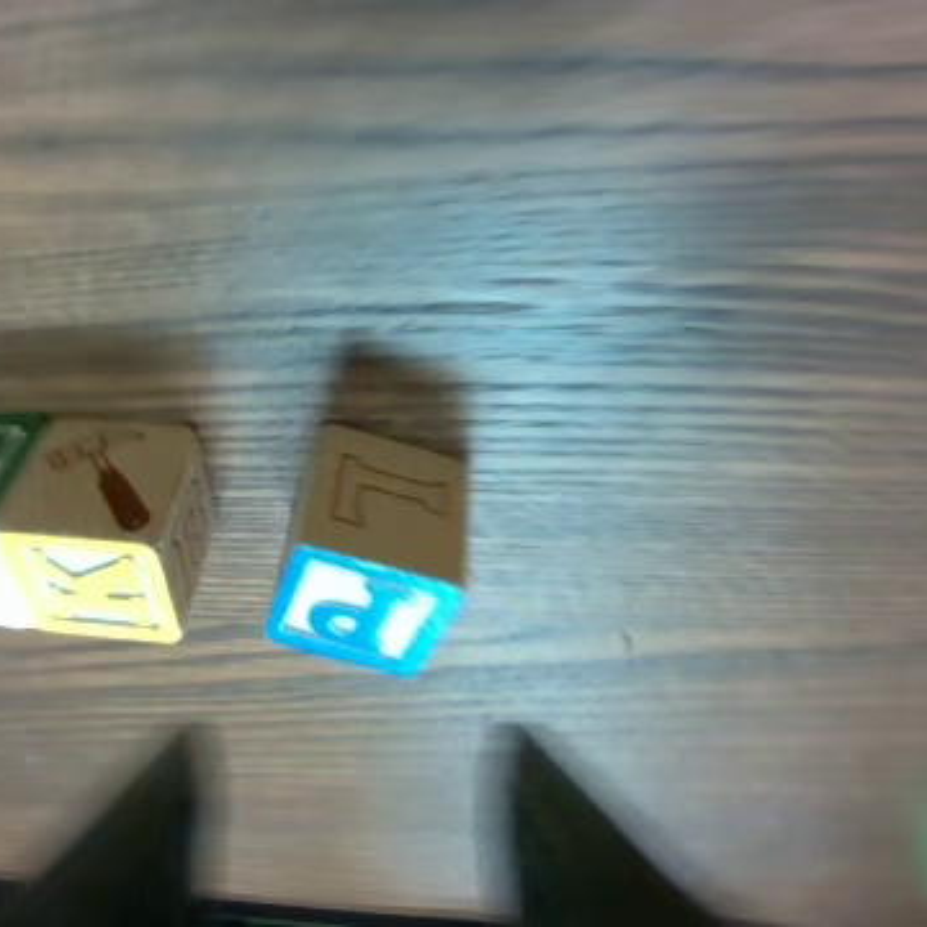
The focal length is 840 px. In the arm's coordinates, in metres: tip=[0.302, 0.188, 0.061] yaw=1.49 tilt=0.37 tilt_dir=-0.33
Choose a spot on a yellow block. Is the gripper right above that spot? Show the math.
Yellow block: pixel (93, 580)
Spot straight below the gripper: (389, 369)
Error right in the picture ~ -0.050 m
Error up in the picture ~ -0.028 m
Picture right, in the arm's axes = (cos(yaw), sin(yaw)) = (cos(1.49), sin(1.49)) = (0.081, 0.997)
Picture up, in the arm's axes = (-sin(yaw), cos(yaw)) = (-0.997, 0.081)
Move = error right * picture right + error up * picture up = -0.050 * (0.081, 0.997) + (-0.028) * (-0.997, 0.081) = (0.024, -0.052) m
Goal = tip + move = (0.302, 0.188) + (0.024, -0.052) = (0.326, 0.136) m
Distance to move = sqrt(0.024**2 + (-0.052)**2) = 0.057 m
Lined up (within 0.02 m)? 0.057 >= 0.02, so no
